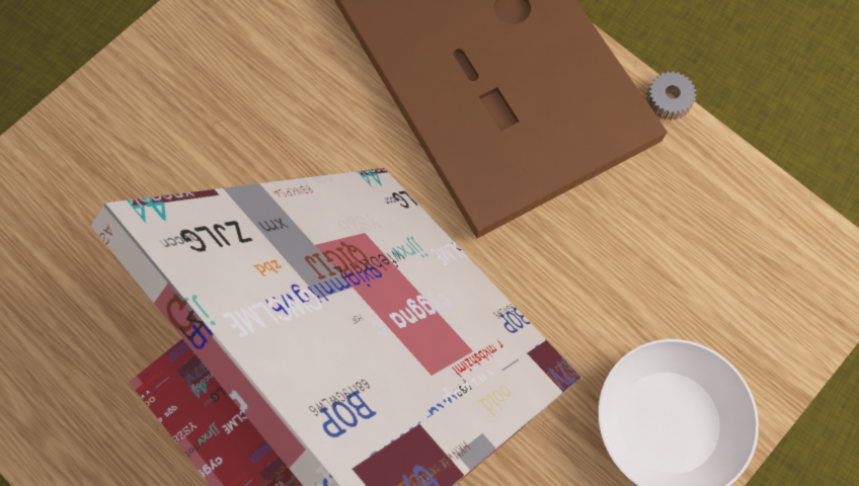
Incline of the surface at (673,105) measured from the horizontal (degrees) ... 2°
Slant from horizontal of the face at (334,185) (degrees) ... 52°
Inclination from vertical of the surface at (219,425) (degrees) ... 90°
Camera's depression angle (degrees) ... 72°
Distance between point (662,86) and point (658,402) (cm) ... 19 cm
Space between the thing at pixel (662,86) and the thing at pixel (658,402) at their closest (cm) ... 14 cm
